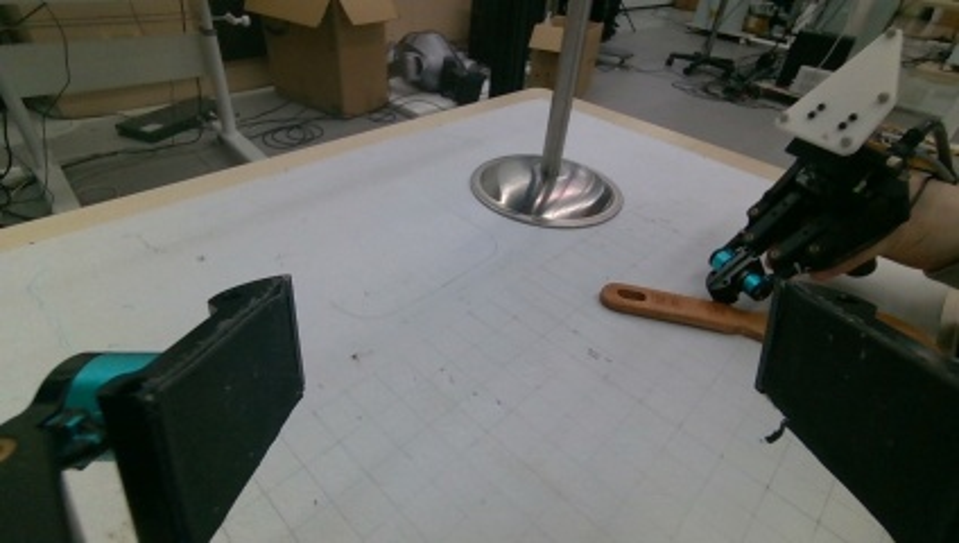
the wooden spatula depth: 345 millimetres.
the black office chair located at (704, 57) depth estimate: 3452 millimetres.
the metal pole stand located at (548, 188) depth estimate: 472 millimetres.
